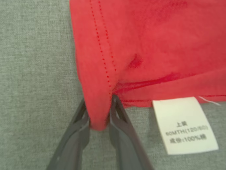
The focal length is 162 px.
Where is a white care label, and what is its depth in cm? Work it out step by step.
Location: (186, 125)
Opposite edges: (177, 99), (193, 153)
Size in pixels = sqrt((193 - 177)**2 + (153 - 99)**2) = 56 px
Physical size ~ 3.1 cm
Depth = focal length * physical size / size in pixels = 162 * 3.1 / 56 = 9.0 cm
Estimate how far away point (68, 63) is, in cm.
9.9
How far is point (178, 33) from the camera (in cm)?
10.5
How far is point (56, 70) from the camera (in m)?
0.10
